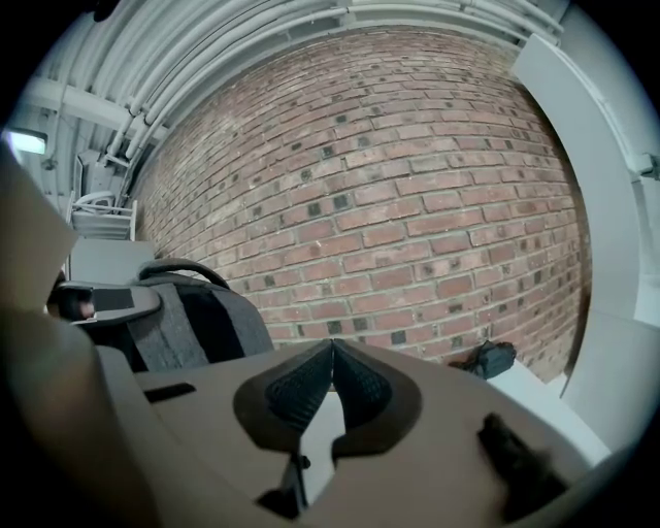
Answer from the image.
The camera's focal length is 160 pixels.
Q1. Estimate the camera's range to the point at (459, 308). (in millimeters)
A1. 359 millimeters

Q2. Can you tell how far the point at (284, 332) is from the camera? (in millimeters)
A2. 479 millimeters

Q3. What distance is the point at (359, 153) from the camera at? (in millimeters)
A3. 398 millimeters

